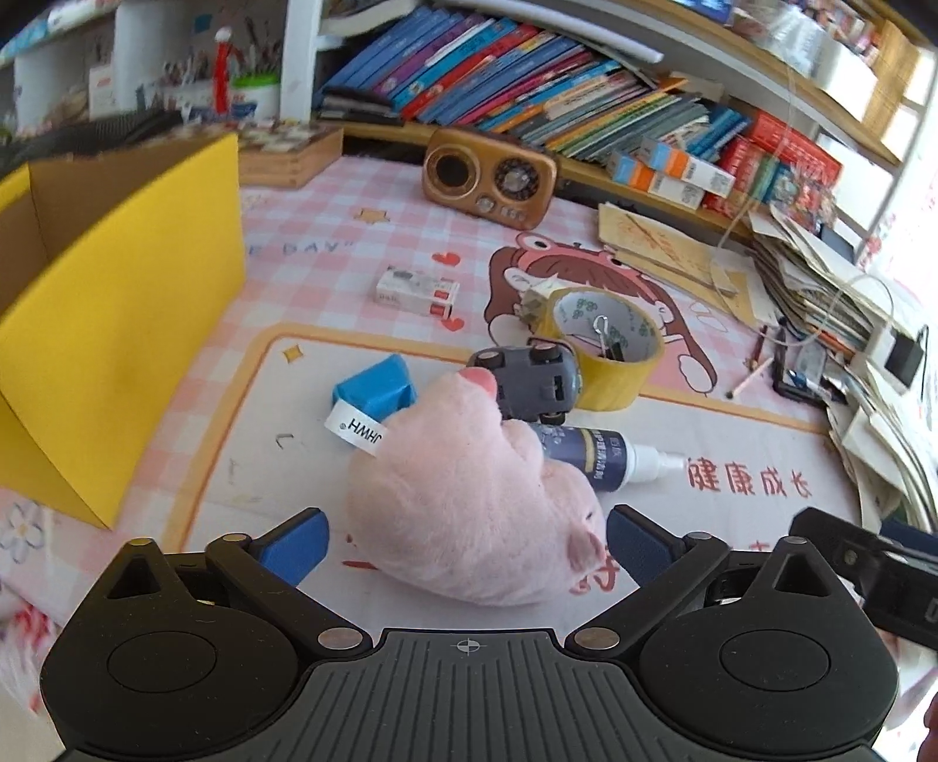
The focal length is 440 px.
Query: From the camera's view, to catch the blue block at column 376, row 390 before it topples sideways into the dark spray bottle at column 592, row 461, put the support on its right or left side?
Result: Right
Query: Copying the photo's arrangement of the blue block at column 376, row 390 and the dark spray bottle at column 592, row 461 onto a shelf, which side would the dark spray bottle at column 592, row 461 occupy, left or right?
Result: Right
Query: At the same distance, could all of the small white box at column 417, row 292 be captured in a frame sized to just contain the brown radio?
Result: Yes
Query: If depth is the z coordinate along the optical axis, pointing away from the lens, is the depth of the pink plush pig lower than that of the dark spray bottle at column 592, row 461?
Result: Yes
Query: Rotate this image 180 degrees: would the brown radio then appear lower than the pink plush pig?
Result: Yes
